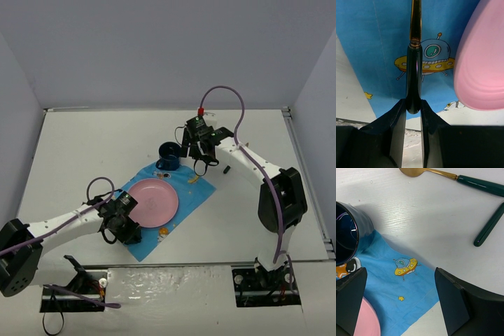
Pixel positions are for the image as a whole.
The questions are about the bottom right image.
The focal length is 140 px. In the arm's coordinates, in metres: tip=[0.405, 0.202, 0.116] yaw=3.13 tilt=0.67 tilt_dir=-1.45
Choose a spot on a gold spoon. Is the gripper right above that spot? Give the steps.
Gold spoon: at (478, 184)
Going straight down, the gripper lands at: (406, 251)
Error right in the image ≈ 0.114 m
Error up in the image ≈ 0.112 m
Image right, in the arm's axes = (cos(yaw), sin(yaw)) = (cos(3.13), sin(3.13)) = (-1.000, 0.012)
Image up, in the arm's axes = (-sin(yaw), cos(yaw)) = (-0.012, -1.000)
Move = error right * image right + error up * image up = 0.114 * (-1.000, 0.012) + 0.112 * (-0.012, -1.000) = (-0.115, -0.111) m
Target = tip + move = (0.405, 0.202) + (-0.115, -0.111) = (0.290, 0.091) m
Length of the move = sqrt((-0.115)^2 + (-0.111)^2) = 0.160 m
Lined up (within 0.02 m)? 0.160 >= 0.02, so no
